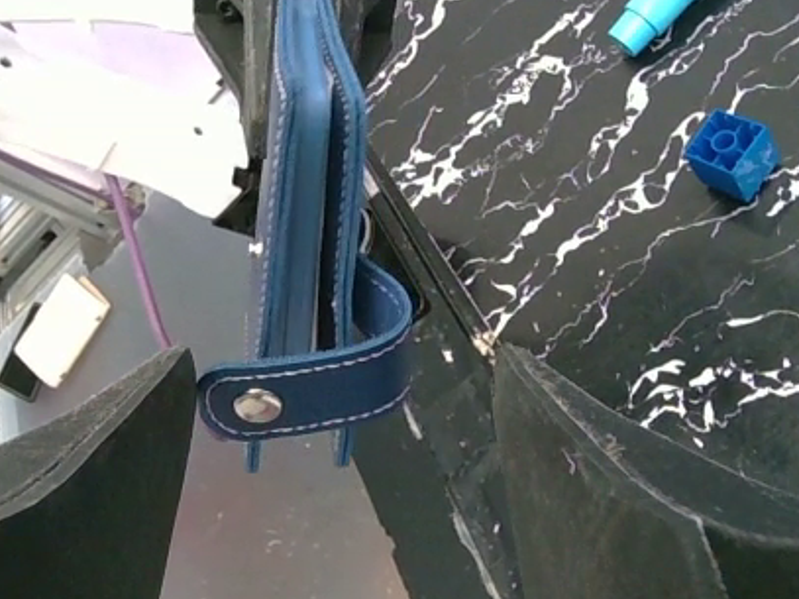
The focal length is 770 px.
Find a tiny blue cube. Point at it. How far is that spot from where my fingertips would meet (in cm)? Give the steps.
Where the fingertips would meet: pixel (342, 363), depth ≈ 14.9 cm
Tiny blue cube: pixel (731, 154), depth ≈ 42.8 cm
Forward = object depth − fingertip depth = 42.8 − 14.9 = 27.9 cm
Right of the fingertips ≈ 21.5 cm
Down from the fingertips ≈ -8.0 cm
Distance = √(forward² + right² + down²) = √(27.9² + 21.5² + (-8.0)²) = 36.1 cm
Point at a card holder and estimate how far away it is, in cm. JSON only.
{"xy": [330, 323], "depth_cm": 16.0}
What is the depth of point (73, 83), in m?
0.463
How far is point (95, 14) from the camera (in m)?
0.366
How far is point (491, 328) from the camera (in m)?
0.527
